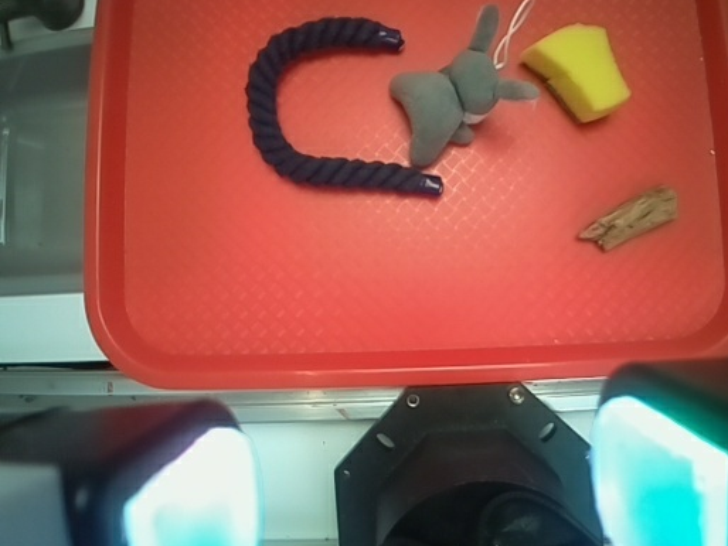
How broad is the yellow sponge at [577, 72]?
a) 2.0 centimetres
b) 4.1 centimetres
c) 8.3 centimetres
b
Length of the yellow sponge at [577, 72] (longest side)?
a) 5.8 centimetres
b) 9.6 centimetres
a
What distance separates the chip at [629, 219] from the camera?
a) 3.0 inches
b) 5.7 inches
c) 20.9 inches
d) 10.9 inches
d
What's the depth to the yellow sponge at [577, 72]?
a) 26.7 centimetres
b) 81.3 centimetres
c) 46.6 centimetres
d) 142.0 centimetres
a
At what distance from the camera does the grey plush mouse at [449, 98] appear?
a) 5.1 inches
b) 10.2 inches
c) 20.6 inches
b
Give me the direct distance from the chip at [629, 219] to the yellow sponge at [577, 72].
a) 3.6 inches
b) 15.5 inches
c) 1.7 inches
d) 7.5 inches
a
